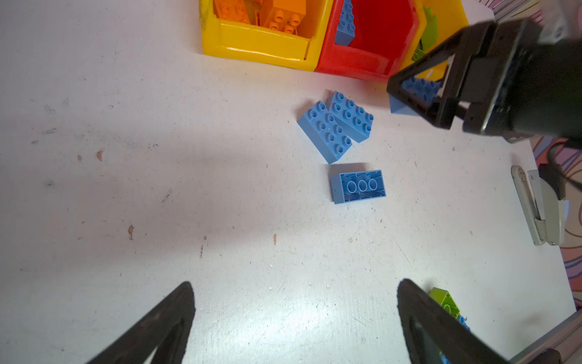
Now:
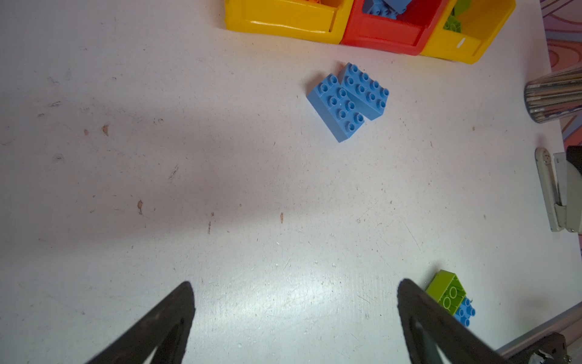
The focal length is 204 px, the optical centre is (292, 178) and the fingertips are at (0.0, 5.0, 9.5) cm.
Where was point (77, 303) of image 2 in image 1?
[56, 339]
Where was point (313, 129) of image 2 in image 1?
[304, 152]
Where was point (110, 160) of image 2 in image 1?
[102, 185]
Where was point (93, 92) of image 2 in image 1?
[90, 120]
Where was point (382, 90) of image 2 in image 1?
[368, 115]
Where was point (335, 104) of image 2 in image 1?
[324, 129]
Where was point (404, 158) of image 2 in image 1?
[391, 178]
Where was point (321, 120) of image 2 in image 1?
[311, 143]
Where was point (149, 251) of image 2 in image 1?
[138, 279]
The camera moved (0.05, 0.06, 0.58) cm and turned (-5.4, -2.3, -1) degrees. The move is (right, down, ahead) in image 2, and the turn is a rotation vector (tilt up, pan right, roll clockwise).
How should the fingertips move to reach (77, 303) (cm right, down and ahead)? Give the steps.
In image 1: (56, 339)
Lens distortion: small
Corrected for the turn = (56, 339) rotated by (5.4, 2.3, 1) degrees = (86, 301)
Parallax in x = 86 − 77 = 9 px, too small to triangulate
Depth by eye ≈ 14.8 cm
Right of the camera ≈ -15.7 cm
Down from the camera ≈ 8.5 cm
Offset = (right, down, depth) − fingertips = (-15.7, 8.5, 14.8) − (0.0, 5.0, 9.5) = (-15.7, 3.5, 5.3) cm
If I closed now, would that point be between the fingertips? no
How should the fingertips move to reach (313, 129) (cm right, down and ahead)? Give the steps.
In image 1: (304, 152)
Lens distortion: small
Corrected for the turn = (304, 152) rotated by (5.4, 2.3, 1) degrees = (313, 132)
Parallax in y = 132 − 129 = 3 px, too small to triangulate
Depth by eye ≈ 23.1 cm
Right of the camera ≈ 2.4 cm
Down from the camera ≈ -5.2 cm
Offset = (right, down, depth) − fingertips = (2.4, -5.2, 23.1) − (0.0, 5.0, 9.5) = (2.4, -10.2, 13.6) cm
If I closed now, would that point be between the fingertips? no
